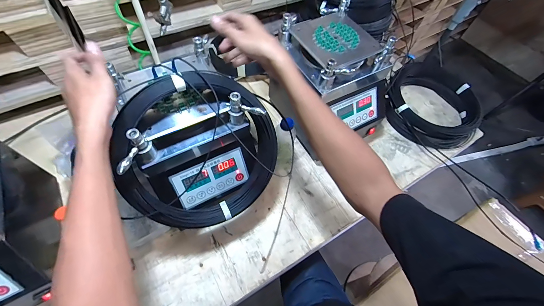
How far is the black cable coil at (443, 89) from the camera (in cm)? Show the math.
Opposite edges: (385, 112), (481, 112)
Physical size ≈ 32.0 cm
Size in the image = 481 - 385 = 96 px
Focal length ≈ 250 px
Distance from the camera = focal length · physical size / size in the image = 250 · 32.0 / 96 = 83.3 cm
